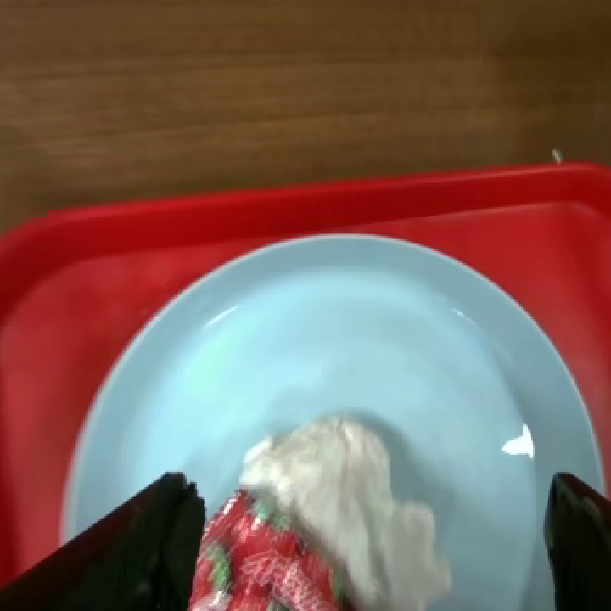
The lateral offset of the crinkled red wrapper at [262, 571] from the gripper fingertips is 3.4 cm left.
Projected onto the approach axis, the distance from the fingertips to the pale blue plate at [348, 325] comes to 11.7 cm.
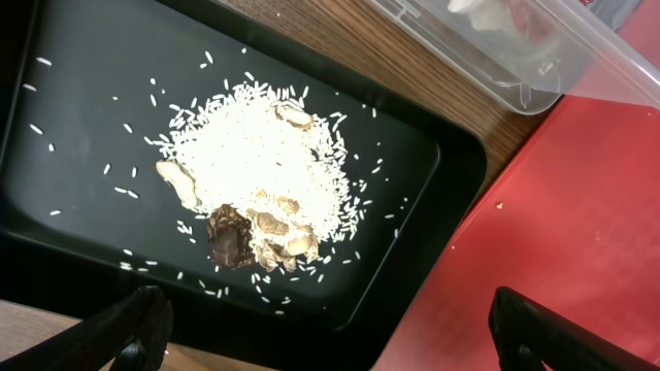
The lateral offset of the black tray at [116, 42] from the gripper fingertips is 11.8 cm left.
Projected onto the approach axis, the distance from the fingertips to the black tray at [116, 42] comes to 12.7 cm.
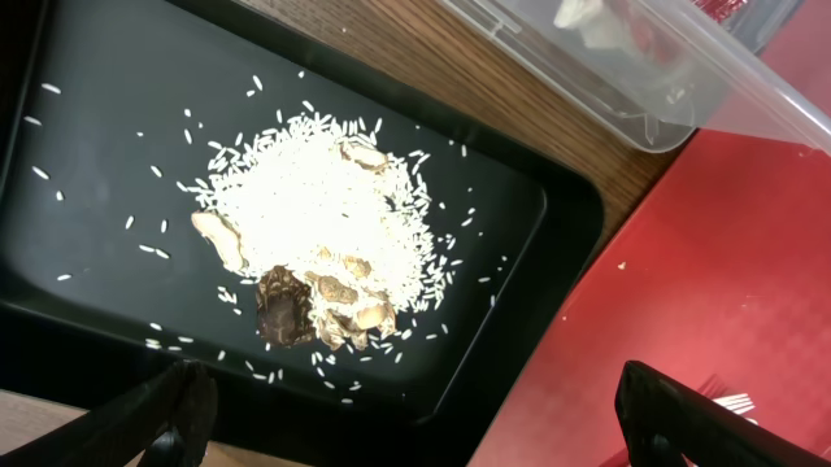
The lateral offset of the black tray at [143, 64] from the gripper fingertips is 12.0 cm left.
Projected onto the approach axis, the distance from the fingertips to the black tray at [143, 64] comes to 12.7 cm.
